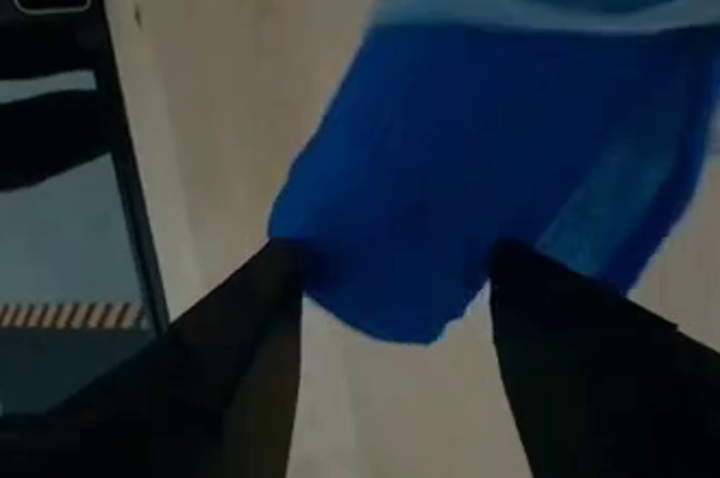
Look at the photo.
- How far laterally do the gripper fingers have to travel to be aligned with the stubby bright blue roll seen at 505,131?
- Right by 13 millimeters
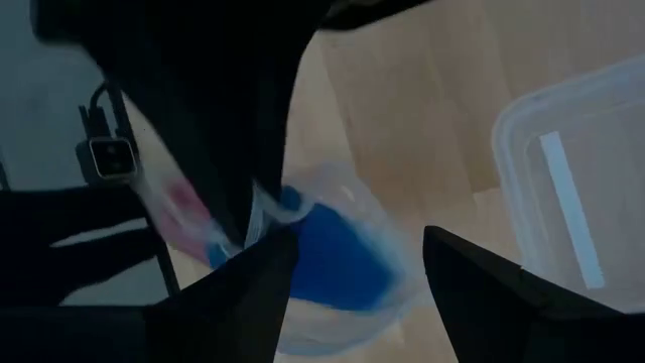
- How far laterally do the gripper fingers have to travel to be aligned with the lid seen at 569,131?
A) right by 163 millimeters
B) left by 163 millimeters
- A
